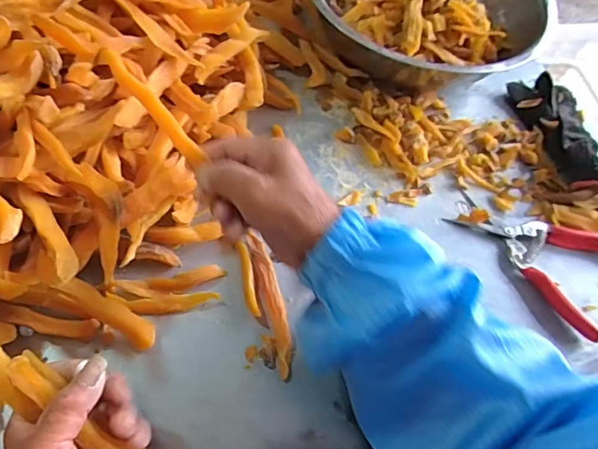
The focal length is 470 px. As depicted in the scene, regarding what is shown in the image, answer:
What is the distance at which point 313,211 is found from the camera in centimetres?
32.5

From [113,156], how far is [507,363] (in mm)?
339

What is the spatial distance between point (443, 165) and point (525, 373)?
32.5 cm

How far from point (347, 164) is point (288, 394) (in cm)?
27.0

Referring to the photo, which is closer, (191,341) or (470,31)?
(191,341)

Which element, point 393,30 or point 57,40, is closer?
point 57,40

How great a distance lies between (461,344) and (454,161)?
1.061ft

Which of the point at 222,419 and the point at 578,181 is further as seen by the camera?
the point at 578,181

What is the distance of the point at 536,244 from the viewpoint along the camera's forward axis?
0.54 metres

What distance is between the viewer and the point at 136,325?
1.252ft

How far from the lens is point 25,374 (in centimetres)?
26.9

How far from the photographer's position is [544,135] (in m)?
0.62

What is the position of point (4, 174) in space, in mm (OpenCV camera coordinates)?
(-220, -38, 323)

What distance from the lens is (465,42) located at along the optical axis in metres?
0.61

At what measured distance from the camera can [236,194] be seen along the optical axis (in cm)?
32.6

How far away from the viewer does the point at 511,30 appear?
66.4cm

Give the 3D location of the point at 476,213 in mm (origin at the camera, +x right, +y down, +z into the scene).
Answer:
(183, -8, 543)

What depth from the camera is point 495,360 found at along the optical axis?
0.31 m

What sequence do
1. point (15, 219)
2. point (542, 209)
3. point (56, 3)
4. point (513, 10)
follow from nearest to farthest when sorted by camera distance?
point (15, 219)
point (56, 3)
point (542, 209)
point (513, 10)

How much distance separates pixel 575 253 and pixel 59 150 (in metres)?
0.52

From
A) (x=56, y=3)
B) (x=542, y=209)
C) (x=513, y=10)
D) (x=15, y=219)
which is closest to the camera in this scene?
(x=15, y=219)

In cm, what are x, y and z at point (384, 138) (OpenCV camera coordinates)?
(9.1, -9.5, 56.9)

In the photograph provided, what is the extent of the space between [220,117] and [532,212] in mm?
360
